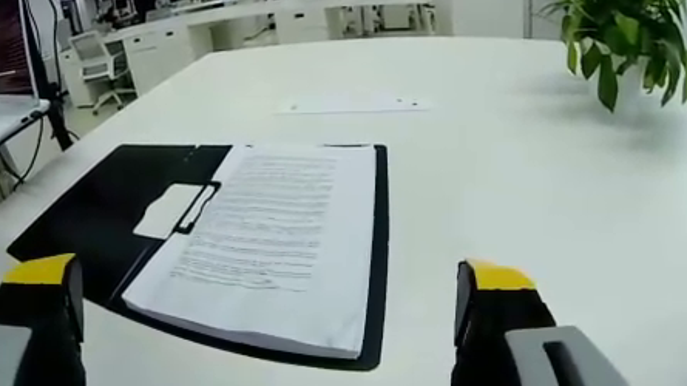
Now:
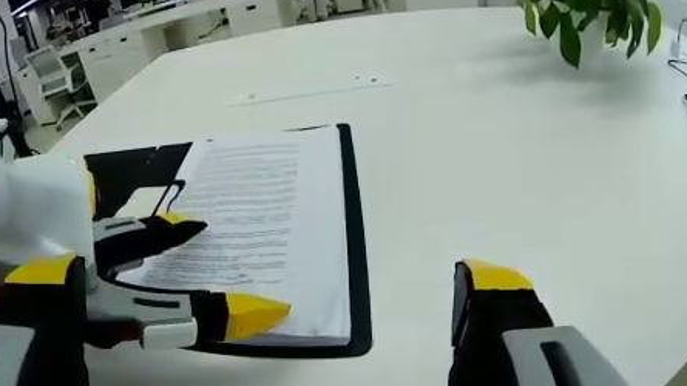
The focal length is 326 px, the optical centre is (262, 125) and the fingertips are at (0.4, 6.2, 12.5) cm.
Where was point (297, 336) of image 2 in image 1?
[312, 345]
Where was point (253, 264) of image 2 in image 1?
[280, 272]
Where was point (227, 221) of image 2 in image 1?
[259, 228]
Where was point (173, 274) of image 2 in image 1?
[201, 272]
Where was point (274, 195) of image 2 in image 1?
[306, 207]
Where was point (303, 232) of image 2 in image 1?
[331, 246]
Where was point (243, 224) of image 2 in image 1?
[274, 232]
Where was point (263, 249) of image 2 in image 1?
[290, 258]
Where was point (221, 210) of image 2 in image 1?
[254, 216]
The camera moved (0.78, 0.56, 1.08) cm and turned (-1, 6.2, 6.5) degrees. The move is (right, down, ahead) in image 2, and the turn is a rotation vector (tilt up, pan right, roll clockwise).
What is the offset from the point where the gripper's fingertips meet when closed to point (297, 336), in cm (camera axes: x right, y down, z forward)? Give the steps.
Match in image 1: (312, 345)
Lens distortion: too large to triangulate
Depth ≈ 19.2 cm
Right of the camera ≈ 2.4 cm
Down from the camera ≈ 14.7 cm
From the fingertips = (right, down, depth) - fingertips = (2.4, 14.7, 19.2) - (0.4, 6.2, 12.5) = (2.0, 8.5, 6.7) cm
If I closed now, would that point be between the fingertips? no
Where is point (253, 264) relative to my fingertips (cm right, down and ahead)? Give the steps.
Match in image 1: (280, 272)
Lens distortion: small
With the camera's turn undone = (280, 272) rotated by (1, -6.2, -6.5) degrees = (261, 264)
Disparity in x = 261 - 253 = 8 px, too small to triangulate
Depth ≈ 25.9 cm
Right of the camera ≈ -0.8 cm
Down from the camera ≈ 11.8 cm
From the fingertips = (right, down, depth) - fingertips = (-0.8, 11.8, 25.9) - (0.4, 6.2, 12.5) = (-1.2, 5.6, 13.4) cm
If I closed now, would that point be between the fingertips? no
